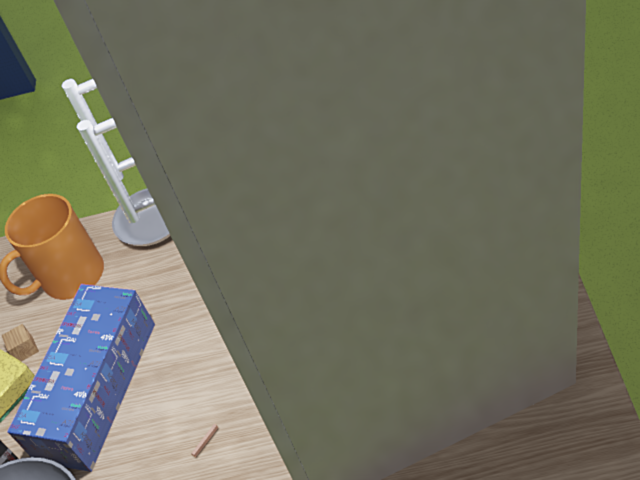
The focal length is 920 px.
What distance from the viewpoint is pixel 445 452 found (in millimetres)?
945

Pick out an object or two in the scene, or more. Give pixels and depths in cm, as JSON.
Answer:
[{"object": "mug", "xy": [54, 255], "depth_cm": 111.9}]

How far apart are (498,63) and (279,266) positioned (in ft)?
0.676

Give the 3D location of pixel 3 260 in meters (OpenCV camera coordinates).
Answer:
(-0.384, 0.025, 1.117)

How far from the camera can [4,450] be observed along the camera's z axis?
3.318 feet

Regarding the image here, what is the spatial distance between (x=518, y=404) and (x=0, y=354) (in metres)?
0.606

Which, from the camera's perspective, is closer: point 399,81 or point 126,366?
point 399,81

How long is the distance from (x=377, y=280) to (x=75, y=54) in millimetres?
2101

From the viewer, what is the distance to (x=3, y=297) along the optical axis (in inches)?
47.47

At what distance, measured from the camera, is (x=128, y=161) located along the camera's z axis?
0.850 metres

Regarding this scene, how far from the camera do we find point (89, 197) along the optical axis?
7.259 ft

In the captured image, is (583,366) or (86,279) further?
(86,279)

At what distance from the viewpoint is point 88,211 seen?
218.2 centimetres

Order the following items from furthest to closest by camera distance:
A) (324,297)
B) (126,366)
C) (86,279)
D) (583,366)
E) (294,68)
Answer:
(86,279) > (126,366) > (583,366) > (324,297) > (294,68)

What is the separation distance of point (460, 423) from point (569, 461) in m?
0.113

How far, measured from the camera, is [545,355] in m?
0.900

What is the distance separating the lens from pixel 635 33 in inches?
86.72

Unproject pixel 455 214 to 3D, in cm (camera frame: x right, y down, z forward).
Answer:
(10.3, -1.9, 69.7)
